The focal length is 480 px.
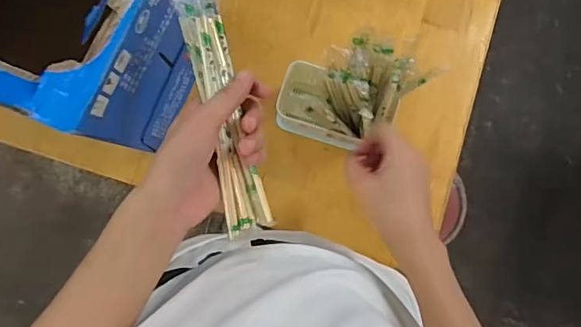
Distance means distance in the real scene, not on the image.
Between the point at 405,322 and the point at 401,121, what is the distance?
13.09 inches

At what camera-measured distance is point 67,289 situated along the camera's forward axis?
1.233 ft

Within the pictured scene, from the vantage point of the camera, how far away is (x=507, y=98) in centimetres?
139.8

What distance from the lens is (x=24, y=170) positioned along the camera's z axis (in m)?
1.40

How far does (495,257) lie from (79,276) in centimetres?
134.0

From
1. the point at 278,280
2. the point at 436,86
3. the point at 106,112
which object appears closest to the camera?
the point at 278,280

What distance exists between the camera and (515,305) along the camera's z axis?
1409mm

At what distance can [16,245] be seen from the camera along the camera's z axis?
1.45m

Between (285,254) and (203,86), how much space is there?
0.558 ft

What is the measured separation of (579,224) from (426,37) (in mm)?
1048

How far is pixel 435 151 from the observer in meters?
0.71

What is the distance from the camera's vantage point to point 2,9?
702 mm

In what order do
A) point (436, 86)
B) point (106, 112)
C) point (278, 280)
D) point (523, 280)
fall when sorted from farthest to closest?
point (523, 280) > point (436, 86) > point (106, 112) > point (278, 280)

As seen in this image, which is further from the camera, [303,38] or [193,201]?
[303,38]

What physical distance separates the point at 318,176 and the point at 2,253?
3.733 ft

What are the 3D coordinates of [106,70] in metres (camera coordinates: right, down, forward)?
(-0.160, -0.083, 0.425)

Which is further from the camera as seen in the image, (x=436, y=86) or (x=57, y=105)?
(x=436, y=86)

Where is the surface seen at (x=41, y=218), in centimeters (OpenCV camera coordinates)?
(-71.9, 15.3, 147.1)

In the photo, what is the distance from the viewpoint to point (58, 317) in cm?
36.8

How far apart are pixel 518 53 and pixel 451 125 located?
863 millimetres

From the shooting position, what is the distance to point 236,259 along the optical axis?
436 mm

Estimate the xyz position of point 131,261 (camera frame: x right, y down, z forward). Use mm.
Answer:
(-121, 73, 387)

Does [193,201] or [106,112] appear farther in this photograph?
[106,112]
